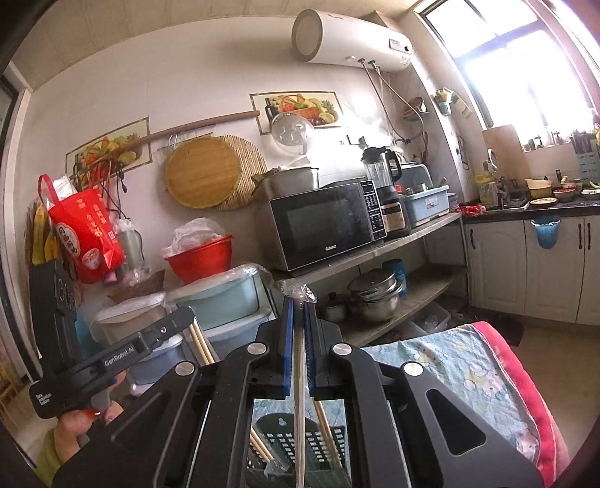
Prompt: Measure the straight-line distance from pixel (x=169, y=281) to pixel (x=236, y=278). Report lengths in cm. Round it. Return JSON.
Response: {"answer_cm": 45}

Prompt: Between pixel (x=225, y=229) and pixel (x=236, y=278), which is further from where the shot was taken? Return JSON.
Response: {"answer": "pixel (x=225, y=229)"}

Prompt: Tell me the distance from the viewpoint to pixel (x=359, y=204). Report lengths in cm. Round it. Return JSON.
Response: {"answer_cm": 91}

